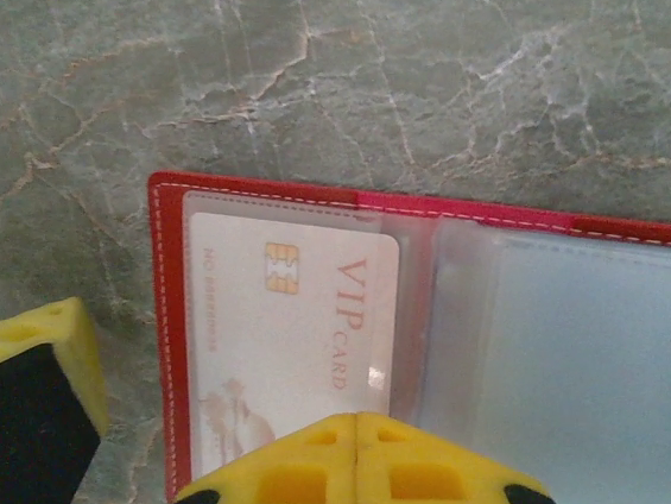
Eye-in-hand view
Q: Between the surface at (183, 416) and the surface at (329, 117), which is further from where the shot was taken? Answer in a sentence.
A: As for the surface at (329, 117) and the surface at (183, 416), the farther away is the surface at (183, 416).
Q: Between the white VIP card at (283, 322) and the surface at (23, 277), which is further from where the shot was taken? Answer in a sentence.
A: As for the surface at (23, 277) and the white VIP card at (283, 322), the farther away is the surface at (23, 277).
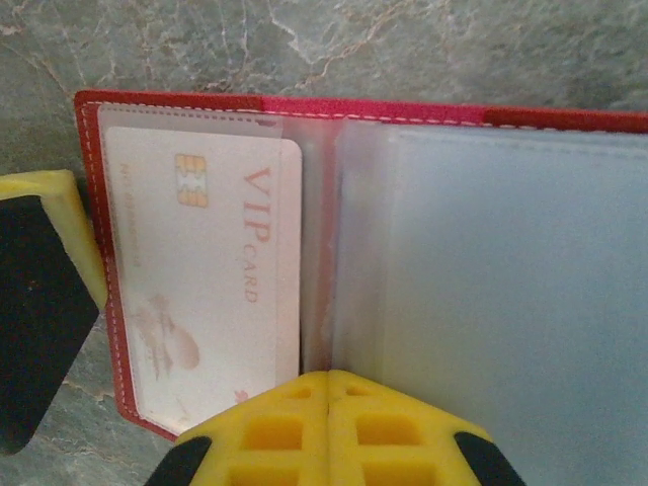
Q: Between the surface at (53, 120) and the open card holder at (305, 106), which is further from where the shot was taken? Answer in a sentence.
A: As for the open card holder at (305, 106) and the surface at (53, 120), the farther away is the surface at (53, 120).
Q: Between the surface at (628, 455) and the surface at (201, 245), which is further from where the shot was taken? Answer in a sentence.
A: As for the surface at (201, 245) and the surface at (628, 455), the farther away is the surface at (201, 245).
